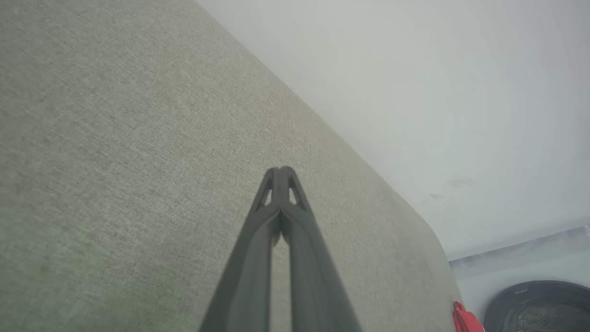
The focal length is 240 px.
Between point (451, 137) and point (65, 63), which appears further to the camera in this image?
point (451, 137)

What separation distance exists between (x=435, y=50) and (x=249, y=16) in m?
0.450

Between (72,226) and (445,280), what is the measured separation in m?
0.605

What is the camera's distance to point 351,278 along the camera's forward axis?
0.877ft

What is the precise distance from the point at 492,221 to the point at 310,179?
987 mm

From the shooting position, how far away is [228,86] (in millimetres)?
277

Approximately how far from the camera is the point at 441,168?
0.771 metres

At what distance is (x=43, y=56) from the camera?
0.148m

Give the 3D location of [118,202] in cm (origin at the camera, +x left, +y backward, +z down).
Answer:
(11.1, -14.4, 2.3)

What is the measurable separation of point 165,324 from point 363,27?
61.4cm

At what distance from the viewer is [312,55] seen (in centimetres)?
58.1

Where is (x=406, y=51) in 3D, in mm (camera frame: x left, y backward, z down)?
(-266, -551, -274)

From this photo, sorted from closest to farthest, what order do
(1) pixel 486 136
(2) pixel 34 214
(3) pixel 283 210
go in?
(3) pixel 283 210, (2) pixel 34 214, (1) pixel 486 136

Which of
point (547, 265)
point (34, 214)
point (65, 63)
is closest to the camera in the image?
point (34, 214)

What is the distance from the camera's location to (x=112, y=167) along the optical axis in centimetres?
15.0

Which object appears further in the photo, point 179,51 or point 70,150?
point 179,51

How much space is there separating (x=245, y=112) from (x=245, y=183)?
0.321ft

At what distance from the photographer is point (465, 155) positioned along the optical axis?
726mm

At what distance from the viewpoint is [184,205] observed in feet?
0.571

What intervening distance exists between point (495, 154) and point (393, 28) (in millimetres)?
513

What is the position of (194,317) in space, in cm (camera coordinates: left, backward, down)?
(6.4, -14.9, 9.6)

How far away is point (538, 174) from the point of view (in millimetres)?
740

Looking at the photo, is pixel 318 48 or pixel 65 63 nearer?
pixel 65 63
